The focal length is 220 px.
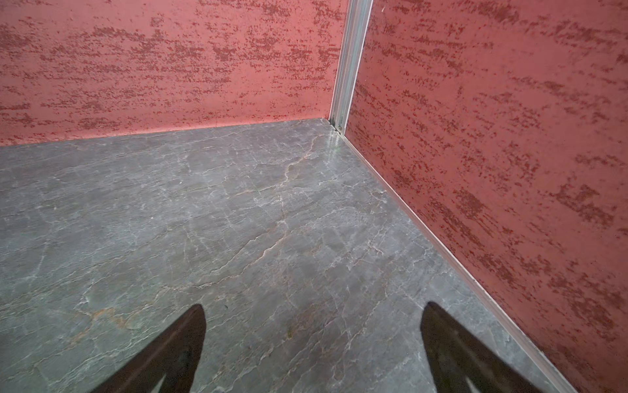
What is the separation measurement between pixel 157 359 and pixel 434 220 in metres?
0.381

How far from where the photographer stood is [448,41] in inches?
11.49

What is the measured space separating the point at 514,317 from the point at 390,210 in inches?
7.41

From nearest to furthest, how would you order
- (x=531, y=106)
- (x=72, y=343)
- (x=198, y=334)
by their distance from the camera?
(x=198, y=334) < (x=72, y=343) < (x=531, y=106)

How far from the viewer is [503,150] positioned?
0.256 metres

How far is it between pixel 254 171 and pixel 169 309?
0.200 meters

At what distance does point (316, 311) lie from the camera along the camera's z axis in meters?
0.212

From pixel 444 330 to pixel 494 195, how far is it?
0.874 feet

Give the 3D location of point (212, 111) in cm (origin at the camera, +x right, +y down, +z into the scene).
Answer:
(-19.3, -14.7, 43.6)

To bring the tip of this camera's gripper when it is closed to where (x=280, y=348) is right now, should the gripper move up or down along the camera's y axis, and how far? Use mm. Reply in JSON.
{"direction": "down", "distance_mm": 75}

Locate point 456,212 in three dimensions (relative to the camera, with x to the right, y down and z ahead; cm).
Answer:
(21.2, 2.9, 32.1)

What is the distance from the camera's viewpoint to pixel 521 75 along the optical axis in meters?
0.231

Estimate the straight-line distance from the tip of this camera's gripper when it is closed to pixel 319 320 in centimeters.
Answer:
13.0

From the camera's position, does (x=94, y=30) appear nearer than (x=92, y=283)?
No

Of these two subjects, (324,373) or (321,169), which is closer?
(324,373)

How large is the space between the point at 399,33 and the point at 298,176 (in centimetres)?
27.3

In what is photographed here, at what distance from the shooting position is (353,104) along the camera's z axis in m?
0.506

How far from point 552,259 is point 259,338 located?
0.306 metres

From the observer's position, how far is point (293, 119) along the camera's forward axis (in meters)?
0.521

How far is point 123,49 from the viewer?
1.083ft

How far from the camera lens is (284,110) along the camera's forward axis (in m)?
0.496

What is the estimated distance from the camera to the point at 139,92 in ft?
1.217

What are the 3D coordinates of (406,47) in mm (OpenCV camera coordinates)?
(154, -213, 352)

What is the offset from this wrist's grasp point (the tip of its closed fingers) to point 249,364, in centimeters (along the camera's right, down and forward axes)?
(-4.8, 8.1, 8.4)

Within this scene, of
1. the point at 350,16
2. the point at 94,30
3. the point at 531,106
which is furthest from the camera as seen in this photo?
the point at 350,16

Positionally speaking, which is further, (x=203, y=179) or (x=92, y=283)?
(x=203, y=179)

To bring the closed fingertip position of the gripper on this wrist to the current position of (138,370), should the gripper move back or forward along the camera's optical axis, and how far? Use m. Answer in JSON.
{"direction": "back", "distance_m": 0.032}
